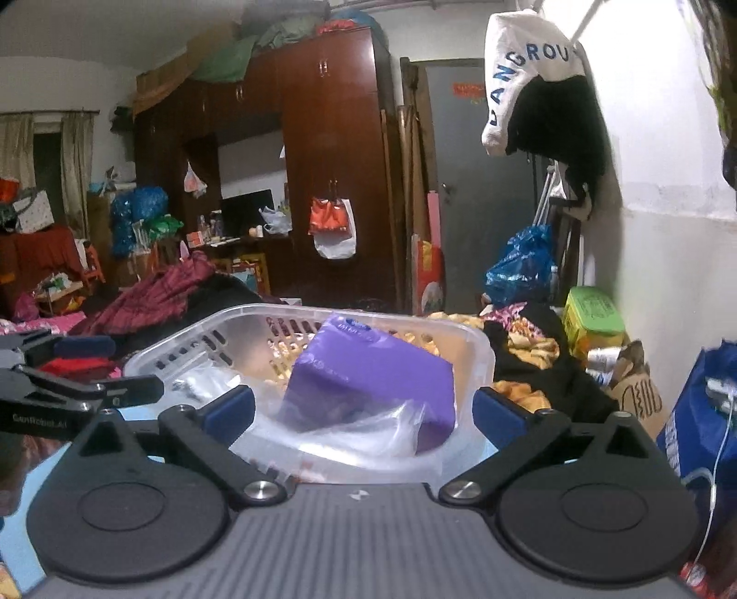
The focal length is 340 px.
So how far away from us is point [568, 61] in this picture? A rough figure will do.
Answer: Somewhere near 88 cm.
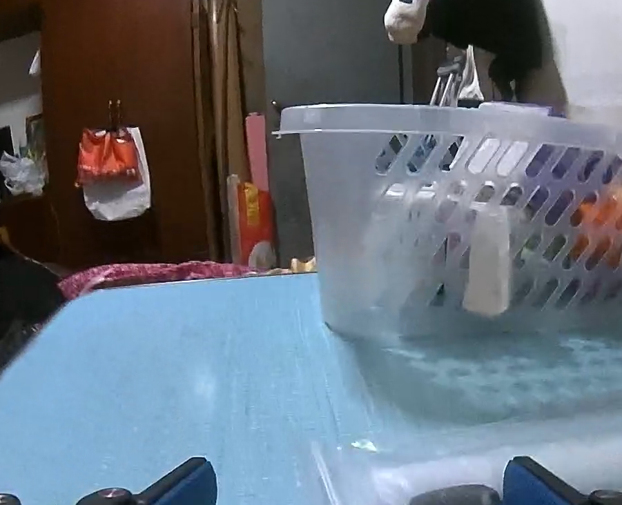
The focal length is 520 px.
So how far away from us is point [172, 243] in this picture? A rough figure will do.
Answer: Somewhere near 242 cm.
